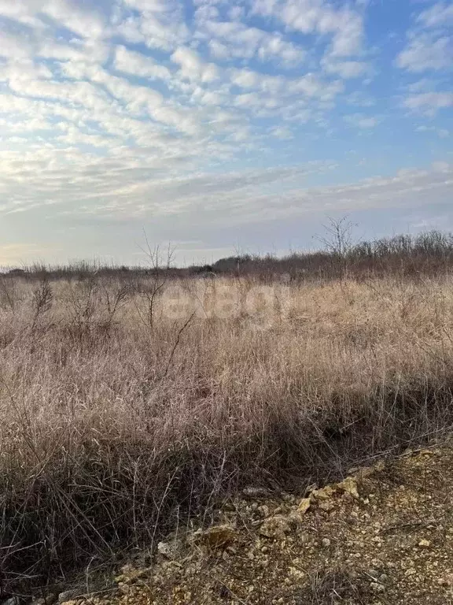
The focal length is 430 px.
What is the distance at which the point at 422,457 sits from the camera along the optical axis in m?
2.86

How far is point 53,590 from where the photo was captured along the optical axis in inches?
77.7

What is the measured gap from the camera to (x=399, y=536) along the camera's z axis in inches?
83.0

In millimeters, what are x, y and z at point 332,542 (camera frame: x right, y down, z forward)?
(516, 1168, 2090)

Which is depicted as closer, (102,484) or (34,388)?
(102,484)

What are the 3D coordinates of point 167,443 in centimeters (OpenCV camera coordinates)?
(-37, 90, 273)

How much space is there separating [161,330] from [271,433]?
3332mm

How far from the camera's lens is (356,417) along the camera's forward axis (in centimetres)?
347

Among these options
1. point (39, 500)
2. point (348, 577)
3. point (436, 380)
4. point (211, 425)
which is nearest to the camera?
point (348, 577)

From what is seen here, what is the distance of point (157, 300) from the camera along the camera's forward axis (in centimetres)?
934

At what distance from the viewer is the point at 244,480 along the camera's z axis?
2670mm

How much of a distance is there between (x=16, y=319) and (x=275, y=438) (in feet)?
16.2

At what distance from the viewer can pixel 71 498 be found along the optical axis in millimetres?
2334

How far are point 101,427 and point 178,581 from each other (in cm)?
116

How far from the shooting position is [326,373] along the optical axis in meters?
3.88

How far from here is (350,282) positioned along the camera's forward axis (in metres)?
10.2

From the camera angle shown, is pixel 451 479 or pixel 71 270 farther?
pixel 71 270

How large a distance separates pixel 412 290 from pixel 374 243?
31.3ft

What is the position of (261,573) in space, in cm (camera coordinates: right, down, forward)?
(16, 121, 192)

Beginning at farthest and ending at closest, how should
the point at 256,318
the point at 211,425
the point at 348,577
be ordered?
the point at 256,318 > the point at 211,425 > the point at 348,577

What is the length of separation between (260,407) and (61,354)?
2748 millimetres

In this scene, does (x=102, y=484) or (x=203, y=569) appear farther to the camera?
(x=102, y=484)

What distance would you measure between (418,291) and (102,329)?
18.4 feet
